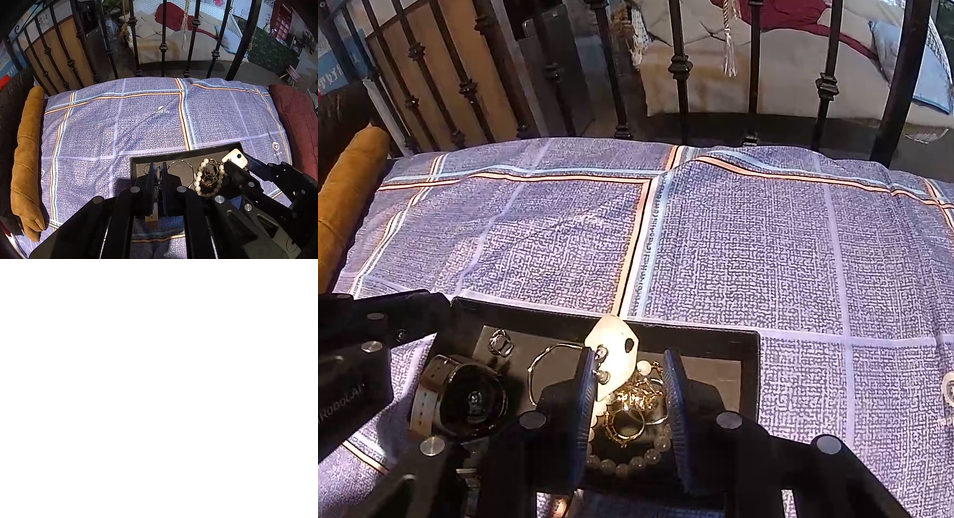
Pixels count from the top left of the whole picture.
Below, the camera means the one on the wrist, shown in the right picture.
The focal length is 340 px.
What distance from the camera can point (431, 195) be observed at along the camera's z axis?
356 millimetres

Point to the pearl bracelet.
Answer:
(628,455)

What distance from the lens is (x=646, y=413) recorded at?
18.6 centimetres

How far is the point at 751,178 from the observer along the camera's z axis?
11.44 inches

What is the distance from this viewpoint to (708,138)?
1.078 m

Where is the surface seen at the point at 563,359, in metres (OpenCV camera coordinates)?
(-0.048, 0.068, 0.216)

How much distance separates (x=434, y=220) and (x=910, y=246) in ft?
1.552

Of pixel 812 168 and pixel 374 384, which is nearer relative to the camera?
pixel 374 384

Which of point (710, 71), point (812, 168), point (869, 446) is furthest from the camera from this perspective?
point (710, 71)

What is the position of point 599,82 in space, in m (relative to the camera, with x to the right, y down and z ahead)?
(-0.170, -0.860, 1.466)

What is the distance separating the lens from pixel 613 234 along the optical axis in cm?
27.4

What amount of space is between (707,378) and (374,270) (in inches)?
13.95

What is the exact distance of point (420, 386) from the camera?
0.150m

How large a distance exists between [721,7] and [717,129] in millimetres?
504

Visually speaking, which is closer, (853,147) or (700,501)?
(700,501)

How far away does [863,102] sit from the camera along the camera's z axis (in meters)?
0.723

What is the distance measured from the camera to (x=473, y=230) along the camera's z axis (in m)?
0.297

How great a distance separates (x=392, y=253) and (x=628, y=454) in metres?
0.321
